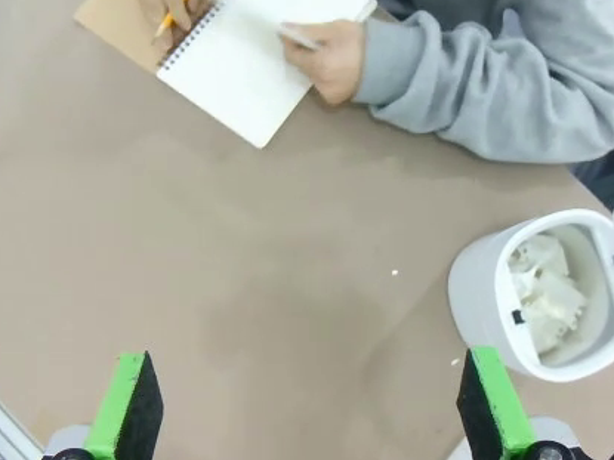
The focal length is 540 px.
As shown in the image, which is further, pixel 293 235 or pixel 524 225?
pixel 293 235

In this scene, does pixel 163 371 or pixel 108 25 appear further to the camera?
pixel 108 25

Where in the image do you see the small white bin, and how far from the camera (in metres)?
[471,298], 0.451 metres

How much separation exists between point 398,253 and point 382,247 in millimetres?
17

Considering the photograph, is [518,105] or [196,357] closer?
[518,105]

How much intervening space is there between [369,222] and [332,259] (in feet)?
0.169

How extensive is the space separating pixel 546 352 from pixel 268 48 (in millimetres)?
414

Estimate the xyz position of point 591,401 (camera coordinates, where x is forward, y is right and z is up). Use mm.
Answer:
(508, 306, -188)

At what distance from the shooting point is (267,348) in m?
0.511

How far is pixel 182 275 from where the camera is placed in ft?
1.699

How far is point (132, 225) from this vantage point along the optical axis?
1.715ft

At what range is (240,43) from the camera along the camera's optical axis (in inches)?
21.41

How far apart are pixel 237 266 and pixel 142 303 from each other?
10.2cm

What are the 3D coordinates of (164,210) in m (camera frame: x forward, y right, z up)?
(0.525, -0.142, 0.019)

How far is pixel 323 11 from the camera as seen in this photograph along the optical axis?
1.805 ft

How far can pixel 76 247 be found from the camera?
0.519 m

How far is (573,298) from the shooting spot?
46.0 centimetres

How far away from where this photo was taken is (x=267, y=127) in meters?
0.536
